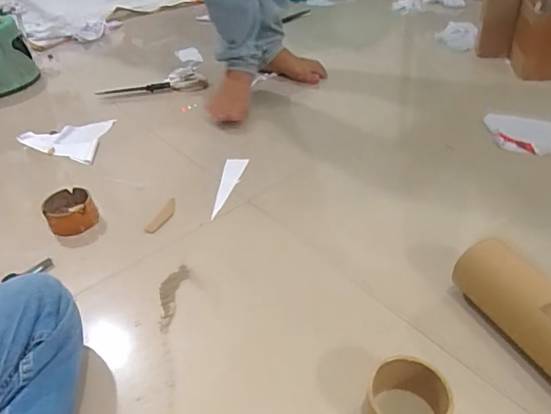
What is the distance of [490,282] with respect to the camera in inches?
22.04

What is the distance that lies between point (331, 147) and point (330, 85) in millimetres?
352

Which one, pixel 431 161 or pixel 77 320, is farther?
pixel 431 161

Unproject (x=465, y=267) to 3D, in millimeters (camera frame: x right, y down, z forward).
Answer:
(245, 78, 588)

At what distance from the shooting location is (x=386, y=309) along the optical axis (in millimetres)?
616

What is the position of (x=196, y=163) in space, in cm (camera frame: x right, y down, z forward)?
(-17.5, -9.7, 101.4)

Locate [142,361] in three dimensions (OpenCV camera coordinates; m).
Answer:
(-0.174, 0.201, 0.596)

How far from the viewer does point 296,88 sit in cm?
125.3

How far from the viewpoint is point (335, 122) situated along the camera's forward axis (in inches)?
42.27

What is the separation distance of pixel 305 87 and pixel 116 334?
863 millimetres

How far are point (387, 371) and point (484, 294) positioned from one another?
0.168 metres

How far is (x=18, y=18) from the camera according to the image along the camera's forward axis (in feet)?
4.753

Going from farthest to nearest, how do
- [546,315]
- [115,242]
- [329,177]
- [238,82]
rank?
[238,82], [329,177], [115,242], [546,315]

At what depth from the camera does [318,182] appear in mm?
856

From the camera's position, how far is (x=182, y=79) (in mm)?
1288

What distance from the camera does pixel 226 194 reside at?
2.822 ft

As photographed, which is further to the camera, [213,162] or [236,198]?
[213,162]

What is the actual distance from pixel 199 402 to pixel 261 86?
0.930m

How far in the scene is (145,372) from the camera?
0.582 meters

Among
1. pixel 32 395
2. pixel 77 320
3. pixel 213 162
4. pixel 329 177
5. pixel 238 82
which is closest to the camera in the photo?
pixel 32 395

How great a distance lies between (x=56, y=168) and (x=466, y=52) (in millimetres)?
1474

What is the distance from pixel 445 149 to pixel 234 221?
0.443 m

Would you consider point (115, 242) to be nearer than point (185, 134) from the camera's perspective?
Yes
